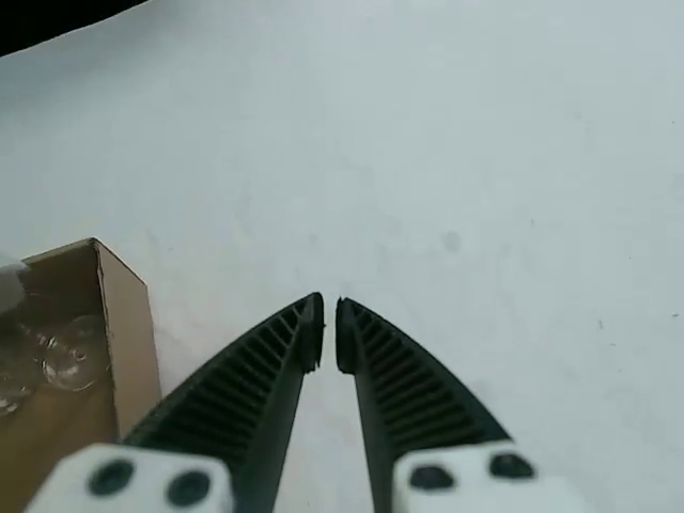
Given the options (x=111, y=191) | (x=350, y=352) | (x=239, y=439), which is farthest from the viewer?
(x=111, y=191)

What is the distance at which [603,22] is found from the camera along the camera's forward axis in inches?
14.38

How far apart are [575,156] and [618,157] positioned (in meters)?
0.025

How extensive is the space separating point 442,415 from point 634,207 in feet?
0.798

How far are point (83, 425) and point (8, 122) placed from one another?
10.57 inches

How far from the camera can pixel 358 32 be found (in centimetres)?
39.0

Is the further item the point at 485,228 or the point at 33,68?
the point at 33,68

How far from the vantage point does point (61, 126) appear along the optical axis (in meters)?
0.366

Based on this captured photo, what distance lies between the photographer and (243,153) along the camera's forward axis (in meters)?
0.332

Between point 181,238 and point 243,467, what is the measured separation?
9.40 inches

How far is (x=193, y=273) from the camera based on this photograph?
0.283 m

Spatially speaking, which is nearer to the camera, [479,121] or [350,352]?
[350,352]

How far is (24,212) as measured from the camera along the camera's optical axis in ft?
1.059

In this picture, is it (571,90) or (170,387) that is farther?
(571,90)

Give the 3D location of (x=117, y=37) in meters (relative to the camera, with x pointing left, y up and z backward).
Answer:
(0.205, 0.191, -0.421)

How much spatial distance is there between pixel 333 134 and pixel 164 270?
0.143 m

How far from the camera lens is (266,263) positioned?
0.281 metres

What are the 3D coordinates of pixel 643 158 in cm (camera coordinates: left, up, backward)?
(-17.8, 6.0, -29.5)

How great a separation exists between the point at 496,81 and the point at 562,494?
0.323 m

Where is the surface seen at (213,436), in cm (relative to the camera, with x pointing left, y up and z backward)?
(2.5, -3.2, -8.6)

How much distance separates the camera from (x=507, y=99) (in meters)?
0.333

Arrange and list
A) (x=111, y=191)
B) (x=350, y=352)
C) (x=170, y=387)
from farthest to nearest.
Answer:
1. (x=111, y=191)
2. (x=170, y=387)
3. (x=350, y=352)

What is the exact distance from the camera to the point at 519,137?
0.314m
